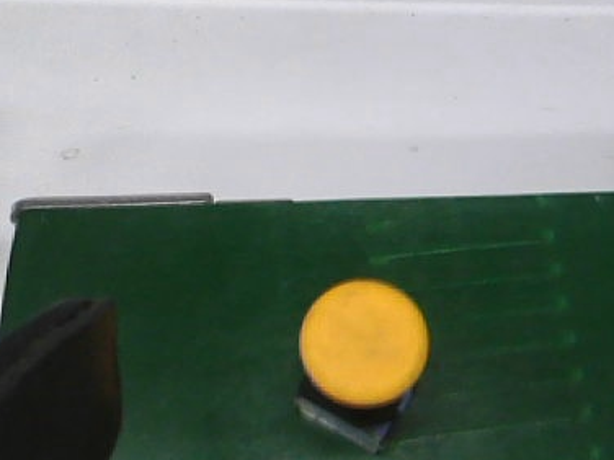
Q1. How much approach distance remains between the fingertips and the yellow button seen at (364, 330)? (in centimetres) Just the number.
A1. 12.7

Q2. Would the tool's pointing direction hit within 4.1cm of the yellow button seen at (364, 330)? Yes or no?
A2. No

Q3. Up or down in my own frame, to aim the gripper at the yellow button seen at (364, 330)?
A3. down

